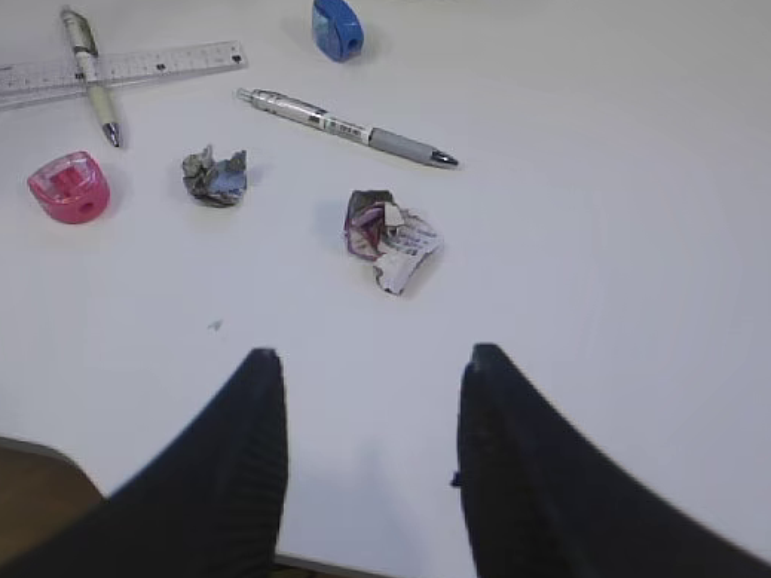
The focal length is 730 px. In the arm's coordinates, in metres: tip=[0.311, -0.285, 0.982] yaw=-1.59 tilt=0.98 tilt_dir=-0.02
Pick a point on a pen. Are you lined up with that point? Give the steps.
Pen: pixel (272, 101)
Where the gripper would land if lowered straight down: (361, 548)
Error right in the picture: about -0.054 m
Error up in the picture: about 0.260 m
Picture right, in the arm's axes = (cos(yaw), sin(yaw)) = (cos(-1.59), sin(-1.59)) = (-0.019, -1.000)
Picture up, in the arm's axes = (-sin(yaw), cos(yaw)) = (1.000, -0.019)
Move = error right * picture right + error up * picture up = -0.054 * (-0.019, -1.000) + 0.260 * (1.000, -0.019) = (0.261, 0.049) m
Goal = tip + move = (0.311, -0.285) + (0.261, 0.049) = (0.572, -0.236) m
Length of the move = sqrt(0.261^2 + 0.049^2) = 0.266 m
Lined up (within 0.02 m)? 0.266 >= 0.02, so no
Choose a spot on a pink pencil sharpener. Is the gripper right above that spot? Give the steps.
Pink pencil sharpener: pixel (70, 186)
Where the gripper would land if lowered straight down: (361, 548)
Error right in the picture: about -0.161 m
Error up in the picture: about 0.188 m
Picture right, in the arm's axes = (cos(yaw), sin(yaw)) = (cos(-1.59), sin(-1.59)) = (-0.019, -1.000)
Picture up, in the arm's axes = (-sin(yaw), cos(yaw)) = (1.000, -0.019)
Move = error right * picture right + error up * picture up = -0.161 * (-0.019, -1.000) + 0.188 * (1.000, -0.019) = (0.191, 0.157) m
Goal = tip + move = (0.311, -0.285) + (0.191, 0.157) = (0.502, -0.128) m
Length of the move = sqrt(0.191^2 + 0.157^2) = 0.247 m
Lined up (within 0.02 m)? 0.247 >= 0.02, so no
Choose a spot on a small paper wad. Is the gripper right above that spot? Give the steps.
Small paper wad: pixel (388, 235)
Where the gripper would land if lowered straight down: (361, 548)
Error right in the picture: about 0.015 m
Error up in the picture: about 0.152 m
Picture right, in the arm's axes = (cos(yaw), sin(yaw)) = (cos(-1.59), sin(-1.59)) = (-0.019, -1.000)
Picture up, in the arm's axes = (-sin(yaw), cos(yaw)) = (1.000, -0.019)
Move = error right * picture right + error up * picture up = 0.015 * (-0.019, -1.000) + 0.152 * (1.000, -0.019) = (0.152, -0.018) m
Goal = tip + move = (0.311, -0.285) + (0.152, -0.018) = (0.463, -0.303) m
Length of the move = sqrt(0.152^2 + (-0.018)^2) = 0.153 m
Lined up (within 0.02 m)? 0.153 >= 0.02, so no
